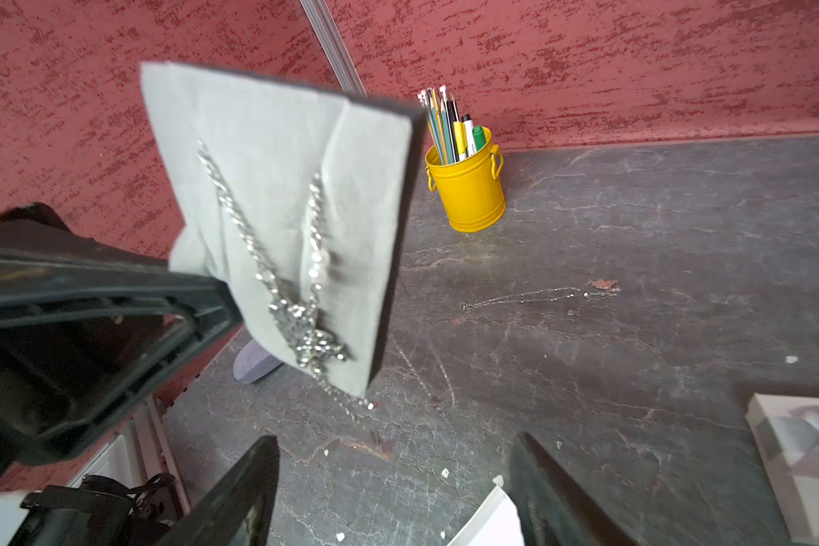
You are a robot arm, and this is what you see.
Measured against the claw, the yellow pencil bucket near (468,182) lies right.
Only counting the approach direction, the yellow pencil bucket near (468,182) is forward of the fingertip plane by 38.4 cm.
